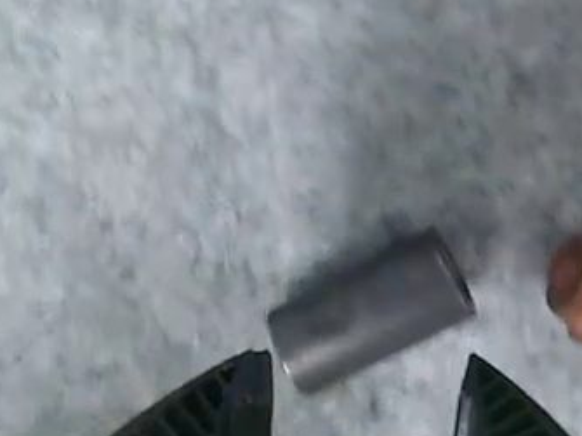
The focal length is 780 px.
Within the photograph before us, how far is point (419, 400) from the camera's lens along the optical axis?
15.5 centimetres

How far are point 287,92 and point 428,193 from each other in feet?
0.10

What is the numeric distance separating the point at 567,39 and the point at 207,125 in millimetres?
65

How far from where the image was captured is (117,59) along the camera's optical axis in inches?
5.70

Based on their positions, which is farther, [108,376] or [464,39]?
[108,376]

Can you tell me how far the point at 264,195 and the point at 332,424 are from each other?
0.163ft

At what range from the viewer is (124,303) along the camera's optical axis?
157 millimetres

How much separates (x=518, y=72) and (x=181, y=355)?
8.5cm

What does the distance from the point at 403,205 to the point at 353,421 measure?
0.152ft

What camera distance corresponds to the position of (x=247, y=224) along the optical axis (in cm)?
15.0

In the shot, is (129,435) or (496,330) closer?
(129,435)

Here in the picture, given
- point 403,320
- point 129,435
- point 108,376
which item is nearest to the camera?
point 129,435

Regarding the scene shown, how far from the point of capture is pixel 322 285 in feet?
0.46

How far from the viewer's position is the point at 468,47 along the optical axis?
0.446 ft

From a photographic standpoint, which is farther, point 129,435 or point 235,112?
point 235,112

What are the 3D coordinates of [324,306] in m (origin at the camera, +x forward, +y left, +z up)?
(0.137, -0.006, -0.016)

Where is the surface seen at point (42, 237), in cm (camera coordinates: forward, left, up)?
(15.6, 4.8, -0.4)

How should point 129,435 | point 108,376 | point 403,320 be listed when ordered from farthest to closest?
point 108,376 → point 403,320 → point 129,435

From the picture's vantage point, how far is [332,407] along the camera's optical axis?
0.16 metres

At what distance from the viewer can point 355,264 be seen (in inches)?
5.86

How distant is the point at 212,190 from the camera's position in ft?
0.49

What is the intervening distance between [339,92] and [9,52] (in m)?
0.06

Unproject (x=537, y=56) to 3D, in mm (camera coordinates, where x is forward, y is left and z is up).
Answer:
(135, -43, 28)
